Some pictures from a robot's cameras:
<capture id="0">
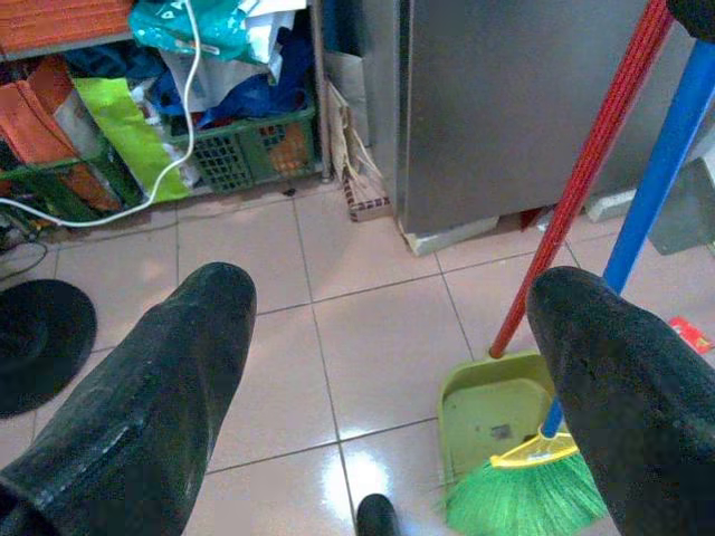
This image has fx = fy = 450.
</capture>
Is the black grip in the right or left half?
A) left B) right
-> A) left
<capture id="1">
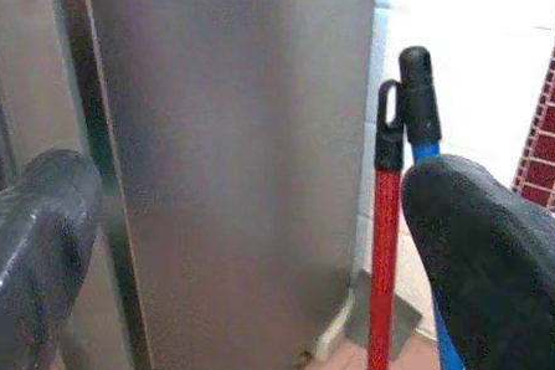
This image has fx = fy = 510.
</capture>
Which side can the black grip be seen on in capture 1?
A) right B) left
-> A) right
